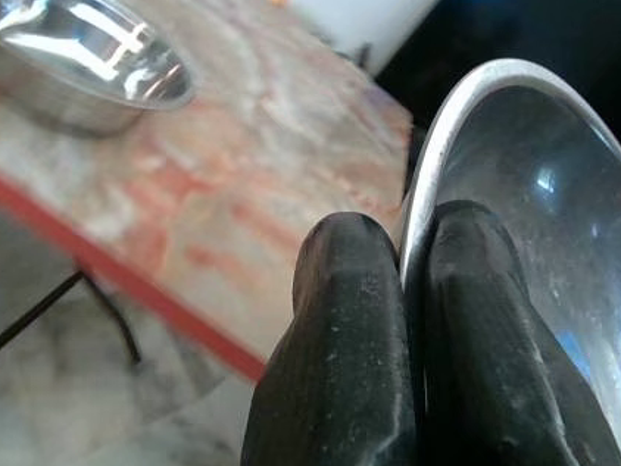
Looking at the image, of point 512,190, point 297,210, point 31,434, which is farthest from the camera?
point 31,434

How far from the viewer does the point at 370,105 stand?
0.878 metres

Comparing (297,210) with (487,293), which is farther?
(297,210)

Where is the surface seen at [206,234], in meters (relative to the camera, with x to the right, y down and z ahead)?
(-0.063, 0.001, 0.376)

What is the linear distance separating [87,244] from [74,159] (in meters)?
0.065

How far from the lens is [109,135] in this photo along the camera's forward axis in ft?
1.249

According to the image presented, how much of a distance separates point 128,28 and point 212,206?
0.137 m

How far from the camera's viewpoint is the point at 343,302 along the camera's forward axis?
0.069 m

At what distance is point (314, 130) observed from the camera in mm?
648

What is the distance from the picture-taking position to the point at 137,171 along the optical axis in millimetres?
378

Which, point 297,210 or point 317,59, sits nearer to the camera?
point 297,210

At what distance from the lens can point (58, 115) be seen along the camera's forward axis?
0.338 meters

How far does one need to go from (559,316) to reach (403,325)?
15.1 centimetres

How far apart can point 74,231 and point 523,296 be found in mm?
275

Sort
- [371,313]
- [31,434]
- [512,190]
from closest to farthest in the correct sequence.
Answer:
[371,313]
[512,190]
[31,434]

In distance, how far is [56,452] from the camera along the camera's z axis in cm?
97.9

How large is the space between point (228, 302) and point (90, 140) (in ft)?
0.430

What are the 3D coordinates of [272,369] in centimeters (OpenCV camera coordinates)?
(-0.4, 1.5, 6.8)

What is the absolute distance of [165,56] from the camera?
1.371ft

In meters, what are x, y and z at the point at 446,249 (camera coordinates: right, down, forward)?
(0.020, 0.002, 0.086)

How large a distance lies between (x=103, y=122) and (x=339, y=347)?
12.67 inches

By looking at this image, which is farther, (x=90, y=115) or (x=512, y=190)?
(x=90, y=115)

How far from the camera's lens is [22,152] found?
0.324 m
